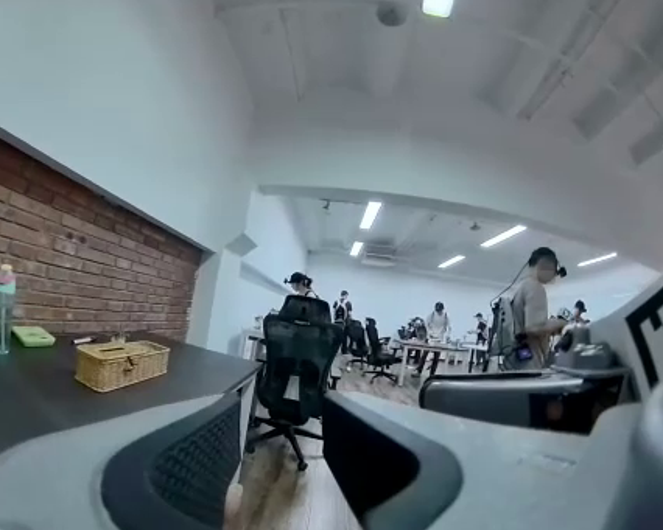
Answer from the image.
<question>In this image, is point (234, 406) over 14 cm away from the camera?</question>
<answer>nope</answer>
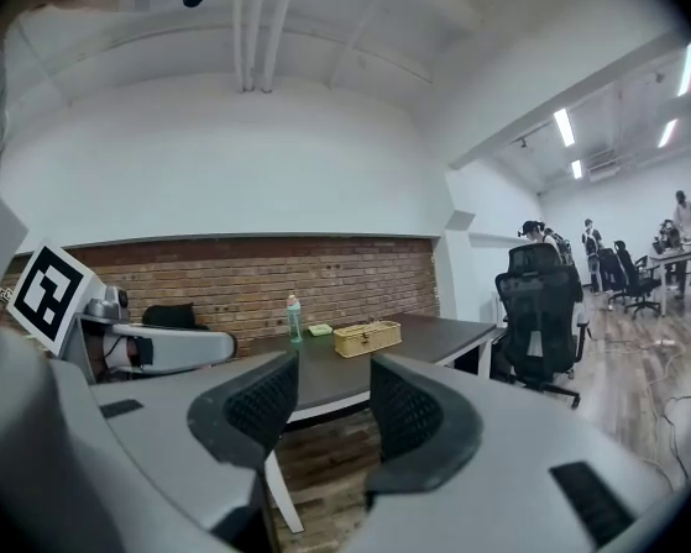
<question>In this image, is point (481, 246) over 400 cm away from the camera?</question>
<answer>nope</answer>
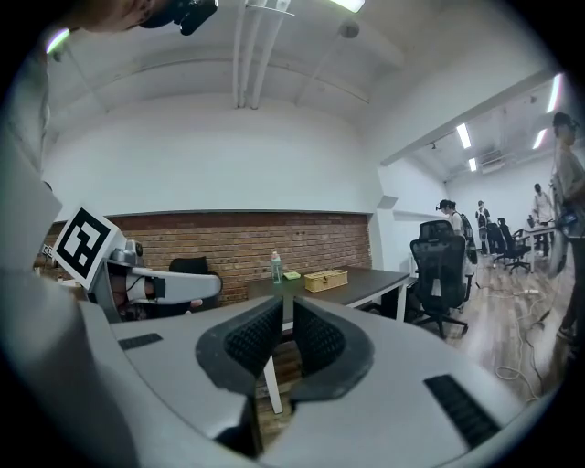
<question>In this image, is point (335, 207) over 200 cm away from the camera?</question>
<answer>nope</answer>
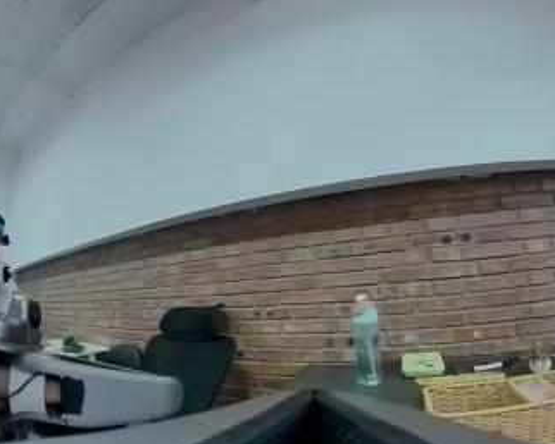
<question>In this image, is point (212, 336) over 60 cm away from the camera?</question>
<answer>yep</answer>
